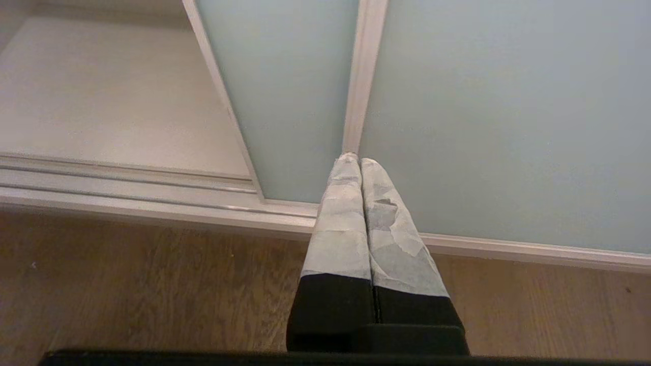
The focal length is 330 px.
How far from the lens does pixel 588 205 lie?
0.51 meters

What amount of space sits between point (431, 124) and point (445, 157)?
0.238 feet

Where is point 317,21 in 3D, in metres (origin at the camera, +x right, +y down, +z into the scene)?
(-0.008, -0.151, 0.300)

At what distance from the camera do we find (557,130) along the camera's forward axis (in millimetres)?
362

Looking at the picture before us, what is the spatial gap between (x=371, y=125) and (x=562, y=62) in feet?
0.60

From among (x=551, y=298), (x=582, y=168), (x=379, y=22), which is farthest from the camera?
(x=551, y=298)

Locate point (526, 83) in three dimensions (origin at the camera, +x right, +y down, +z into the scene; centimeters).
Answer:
(18.8, -9.5, 30.4)

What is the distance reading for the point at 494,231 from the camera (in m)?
0.62

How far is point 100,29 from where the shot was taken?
841 mm

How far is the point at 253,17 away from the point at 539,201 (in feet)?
1.60

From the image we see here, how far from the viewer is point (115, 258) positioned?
66.4cm

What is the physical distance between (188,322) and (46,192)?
39.8cm

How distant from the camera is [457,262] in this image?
699mm

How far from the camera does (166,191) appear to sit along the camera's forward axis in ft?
2.21

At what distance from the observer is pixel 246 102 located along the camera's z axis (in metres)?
0.41

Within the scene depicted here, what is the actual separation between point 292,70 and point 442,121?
0.17 meters

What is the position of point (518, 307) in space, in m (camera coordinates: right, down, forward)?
(0.392, 0.249, 0.662)

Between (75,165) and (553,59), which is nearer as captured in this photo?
(553,59)

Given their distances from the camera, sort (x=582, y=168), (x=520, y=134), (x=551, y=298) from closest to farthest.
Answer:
(x=520, y=134) < (x=582, y=168) < (x=551, y=298)

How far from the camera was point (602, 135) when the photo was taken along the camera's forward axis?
0.37 m

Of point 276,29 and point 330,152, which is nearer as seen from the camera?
point 276,29

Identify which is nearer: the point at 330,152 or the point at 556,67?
the point at 556,67

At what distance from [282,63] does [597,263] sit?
0.78 m
